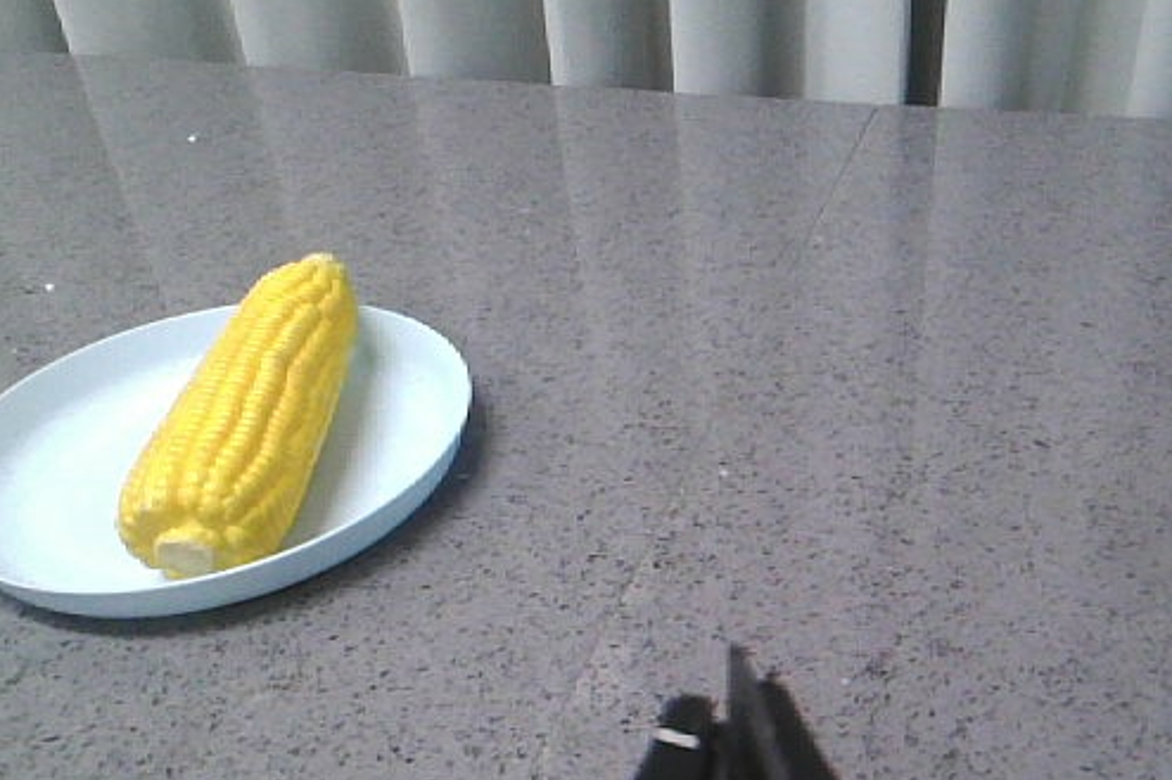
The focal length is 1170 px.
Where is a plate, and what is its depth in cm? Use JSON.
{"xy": [51, 451], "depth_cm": 44.4}
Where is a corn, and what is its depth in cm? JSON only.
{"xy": [214, 489], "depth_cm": 36.0}
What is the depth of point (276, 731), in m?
0.33
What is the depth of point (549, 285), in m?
0.55
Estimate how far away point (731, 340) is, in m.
0.51
